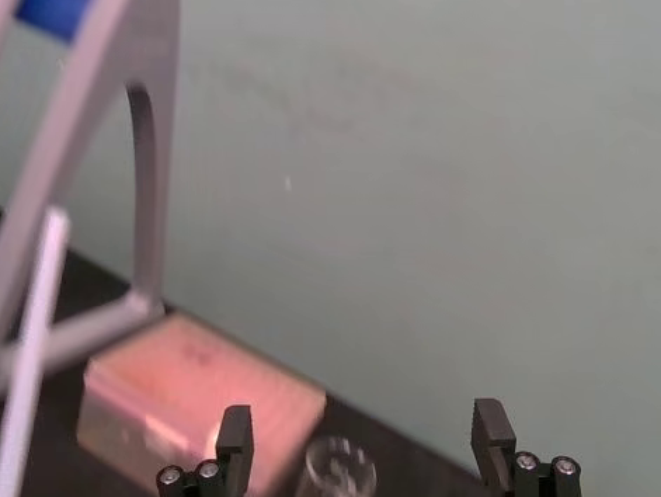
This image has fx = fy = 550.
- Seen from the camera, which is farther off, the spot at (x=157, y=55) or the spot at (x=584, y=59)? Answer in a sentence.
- Between the spot at (x=157, y=55) and the spot at (x=584, y=59), the greater distance from the camera belongs to the spot at (x=584, y=59).
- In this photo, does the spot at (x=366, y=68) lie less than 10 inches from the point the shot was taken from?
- No.
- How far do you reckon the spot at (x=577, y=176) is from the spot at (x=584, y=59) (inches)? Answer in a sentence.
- A straight line from the spot at (x=577, y=176) to the spot at (x=584, y=59) would be 4.8 inches long.
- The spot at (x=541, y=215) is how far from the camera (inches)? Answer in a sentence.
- The spot at (x=541, y=215) sits 24.2 inches from the camera.
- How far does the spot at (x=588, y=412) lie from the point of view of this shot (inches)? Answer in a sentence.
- Relative to the camera, the spot at (x=588, y=412) sits at a depth of 25.3 inches.
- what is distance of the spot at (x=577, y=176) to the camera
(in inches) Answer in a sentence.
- Along the camera's viewing axis, the spot at (x=577, y=176) is 23.3 inches out.
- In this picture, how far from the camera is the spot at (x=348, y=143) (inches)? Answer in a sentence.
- Seen from the camera, the spot at (x=348, y=143) lies at a depth of 26.6 inches.
